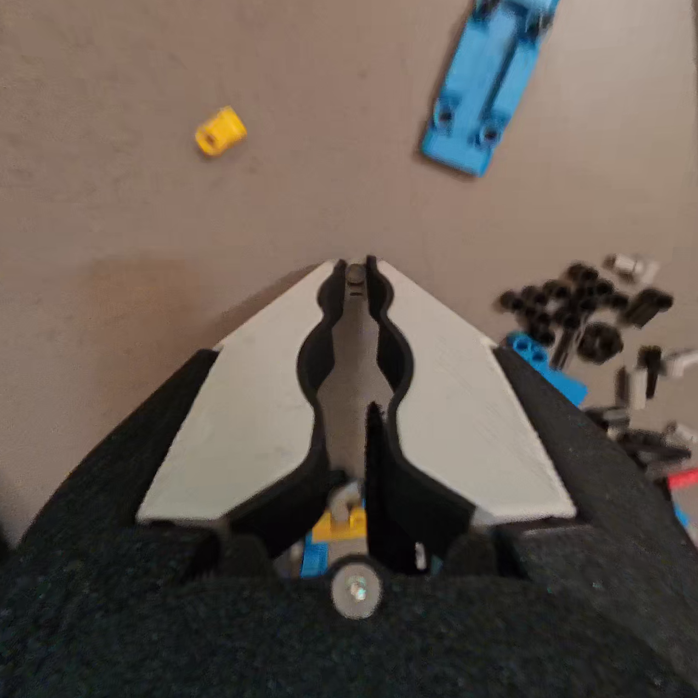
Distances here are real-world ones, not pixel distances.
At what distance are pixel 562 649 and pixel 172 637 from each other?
0.042 m

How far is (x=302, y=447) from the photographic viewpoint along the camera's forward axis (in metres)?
0.076

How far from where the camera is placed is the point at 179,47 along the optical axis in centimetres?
13.6

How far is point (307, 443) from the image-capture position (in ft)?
0.250

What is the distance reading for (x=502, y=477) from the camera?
70 mm

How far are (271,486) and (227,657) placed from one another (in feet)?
0.076

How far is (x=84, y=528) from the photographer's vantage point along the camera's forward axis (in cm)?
6.6

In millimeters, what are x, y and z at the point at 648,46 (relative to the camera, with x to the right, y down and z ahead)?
(96, -97, 130)

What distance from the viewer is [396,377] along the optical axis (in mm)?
106

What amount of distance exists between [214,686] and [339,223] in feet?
0.445

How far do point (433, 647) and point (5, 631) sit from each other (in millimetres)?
49

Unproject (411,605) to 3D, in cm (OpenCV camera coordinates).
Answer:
(0.7, 2.9, 5.3)

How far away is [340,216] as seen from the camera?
0.156m

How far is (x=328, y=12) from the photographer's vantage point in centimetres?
13.0

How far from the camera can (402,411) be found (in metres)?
0.081

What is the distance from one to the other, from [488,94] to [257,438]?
0.130m

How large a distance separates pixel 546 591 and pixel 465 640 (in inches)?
0.46

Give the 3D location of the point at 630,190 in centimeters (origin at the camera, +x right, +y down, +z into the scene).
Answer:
(10.0, -5.6, 14.8)
